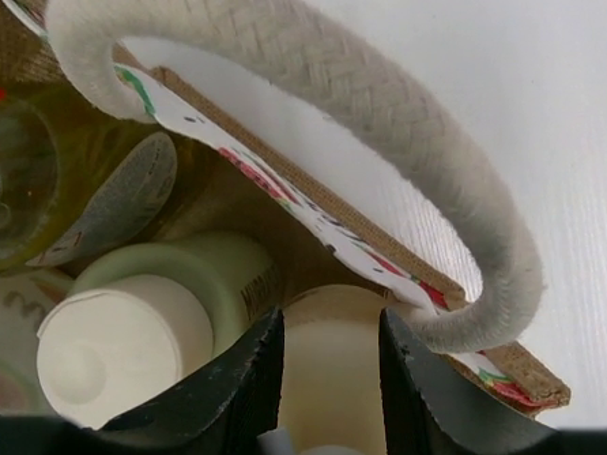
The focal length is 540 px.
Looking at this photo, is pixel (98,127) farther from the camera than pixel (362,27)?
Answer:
no
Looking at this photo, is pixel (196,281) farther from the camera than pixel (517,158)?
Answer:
no
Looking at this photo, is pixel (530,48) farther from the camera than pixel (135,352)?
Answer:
yes
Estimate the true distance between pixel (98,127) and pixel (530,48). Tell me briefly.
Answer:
About 24 cm apart.
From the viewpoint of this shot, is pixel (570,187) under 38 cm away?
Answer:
yes
